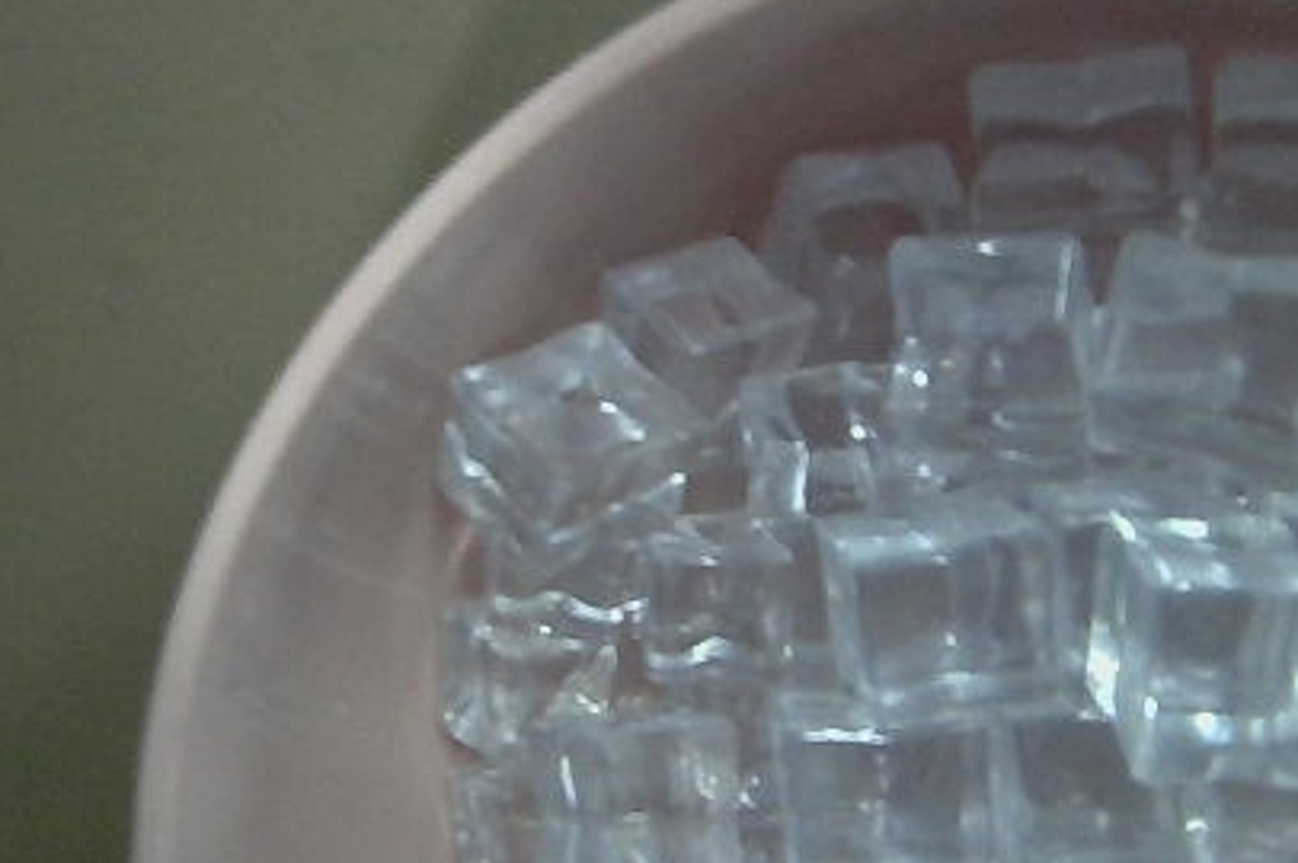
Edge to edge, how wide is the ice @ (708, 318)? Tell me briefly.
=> It measures about 0.021m.
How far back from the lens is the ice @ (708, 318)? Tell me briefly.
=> Estimated at 0.189m.
